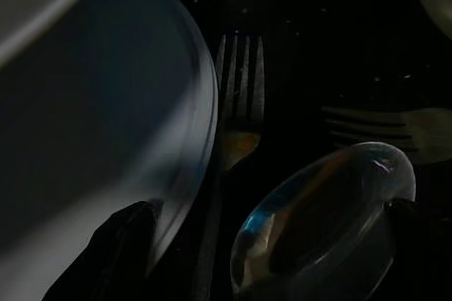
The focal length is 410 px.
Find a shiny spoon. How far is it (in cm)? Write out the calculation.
Pixel: (312, 252)
Edge pixels: (235, 239), (365, 299)
Size in pixels = √((365 - 235)² + (299 - 239)²) = 143 px
True size ≈ 3.8 cm
Distance from the camera = focal length · true size / size in pixels = 410 · 3.8 / 143 = 10.9 cm
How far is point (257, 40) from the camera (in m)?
0.19
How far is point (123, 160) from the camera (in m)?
0.14
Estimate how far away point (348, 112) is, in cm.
16.1
